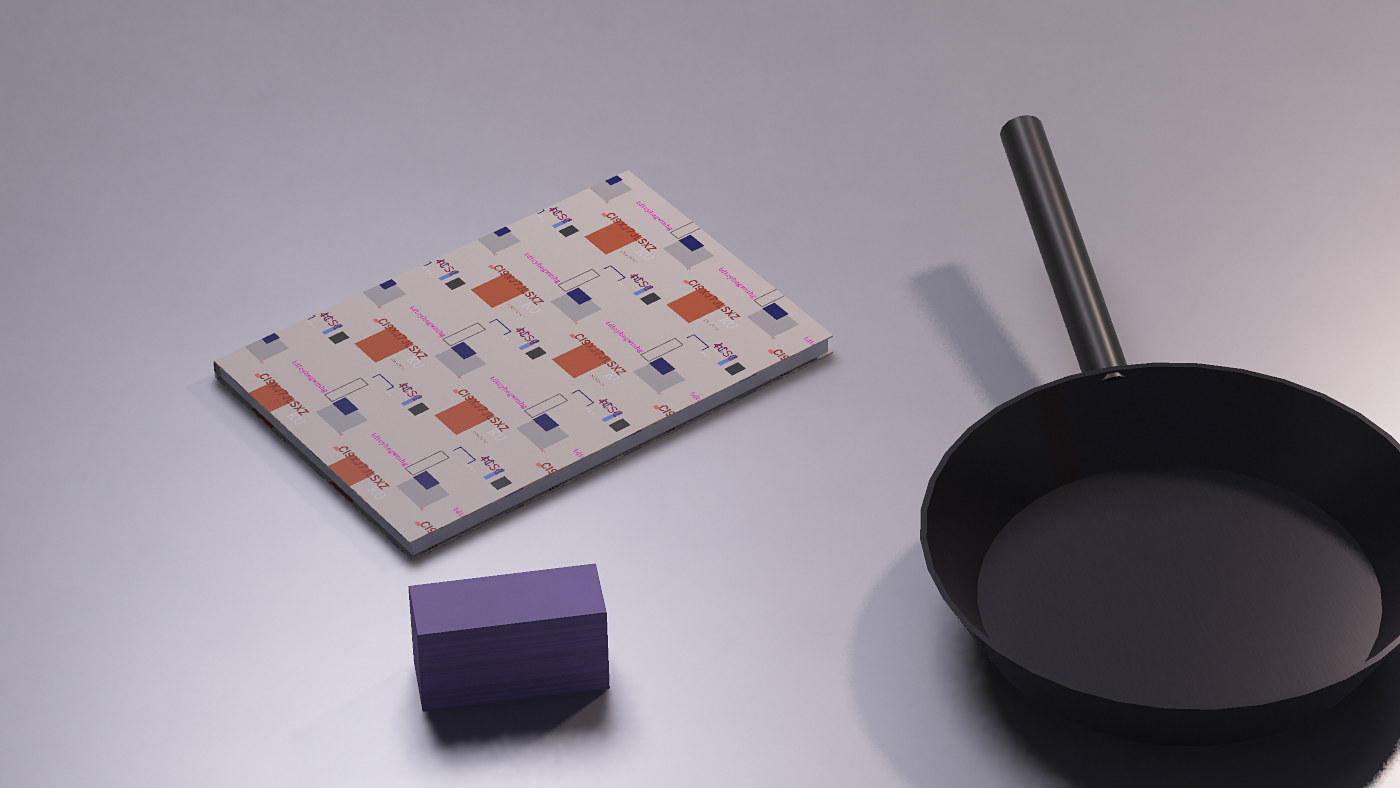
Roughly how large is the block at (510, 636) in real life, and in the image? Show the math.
Real size ≈ 8.7 cm
Endpoints: (413, 649), (606, 625)
Size in the image = √((606 − 413)² + (649 − 625)²) = 194 px
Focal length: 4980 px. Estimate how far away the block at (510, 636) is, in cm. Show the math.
Distance from the camera = focal length × real size ÷ size in the image = 4980 × 8.7 ÷ 194 = 223.3 cm
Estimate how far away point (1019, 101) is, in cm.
259.7
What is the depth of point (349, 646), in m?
2.281
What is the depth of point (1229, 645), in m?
2.266
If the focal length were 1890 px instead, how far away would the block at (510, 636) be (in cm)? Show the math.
Distance from the camera = focal length × real size ÷ size in the image = 1890 × 8.7 ÷ 194 = 84.8 cm
